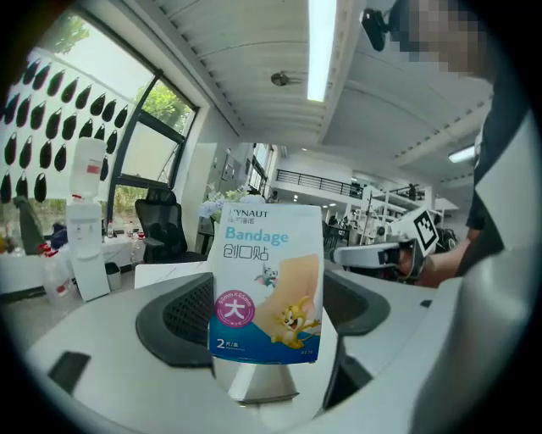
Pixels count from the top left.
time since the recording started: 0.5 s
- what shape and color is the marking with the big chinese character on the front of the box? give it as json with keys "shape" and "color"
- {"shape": "circle", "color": "pink"}
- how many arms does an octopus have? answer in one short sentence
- an octopus has eight arms.
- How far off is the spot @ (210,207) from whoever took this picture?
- I'd say 0.28 m.
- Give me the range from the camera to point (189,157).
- Roughly 1.73 m.
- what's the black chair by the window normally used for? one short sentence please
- it's normally used for sitting on, like at a desk.
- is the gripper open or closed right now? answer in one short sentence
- the gripper looks open, with its two dark sides apart.
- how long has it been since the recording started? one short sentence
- it's been 0.5 s since the recording started.
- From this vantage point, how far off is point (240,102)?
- About 1.89 m from the camera.
